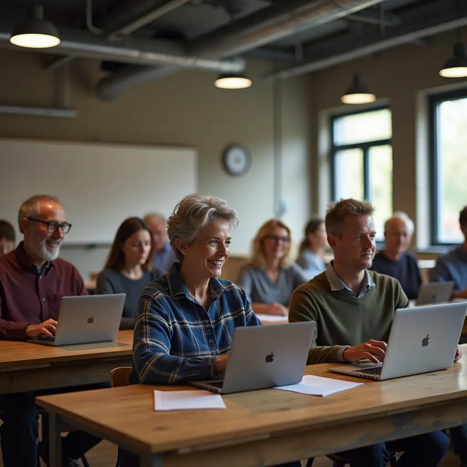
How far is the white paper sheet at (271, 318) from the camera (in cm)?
398.4
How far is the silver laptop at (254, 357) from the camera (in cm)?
197.5
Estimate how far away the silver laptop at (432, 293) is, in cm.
452.7
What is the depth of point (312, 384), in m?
2.07
